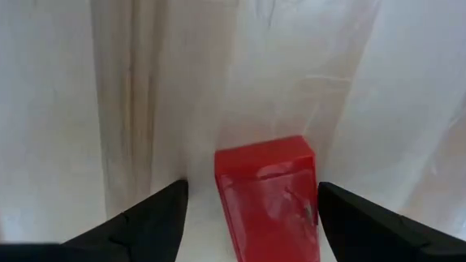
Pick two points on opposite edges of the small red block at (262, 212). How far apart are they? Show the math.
Physical size: about 3.6 cm
Opposite edges: (226, 220), (316, 202)
Apparent size = sqrt((316 - 226)^2 + (220 - 202)^2) = 92 px
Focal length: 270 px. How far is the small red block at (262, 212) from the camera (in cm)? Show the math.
Distance from the camera = focal length * physical size / apparent size = 270 * 3.6 / 92 = 10.6 cm
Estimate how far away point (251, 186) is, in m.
0.098
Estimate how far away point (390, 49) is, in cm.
9.4
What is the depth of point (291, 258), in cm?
11.3
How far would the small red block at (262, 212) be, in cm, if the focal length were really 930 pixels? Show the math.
Distance from the camera = focal length * physical size / apparent size = 930 * 3.6 / 92 = 36.4 cm
